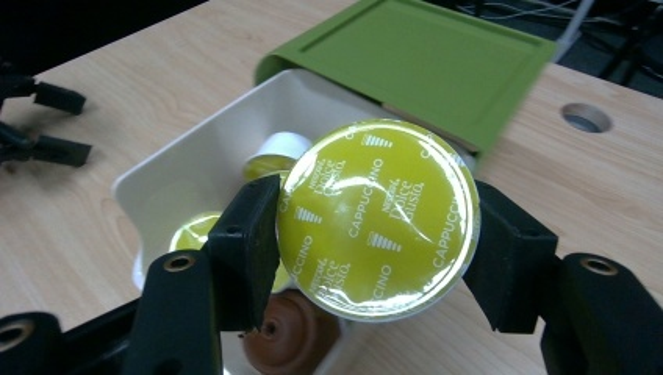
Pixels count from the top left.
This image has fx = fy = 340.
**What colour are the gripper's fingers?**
The gripper's fingers are black.

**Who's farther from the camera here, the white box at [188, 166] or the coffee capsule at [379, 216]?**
The white box

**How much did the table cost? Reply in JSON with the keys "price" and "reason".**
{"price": null, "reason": "The photo doesn't show what the table cost."}

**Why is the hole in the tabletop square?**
It isn't square; it's round.

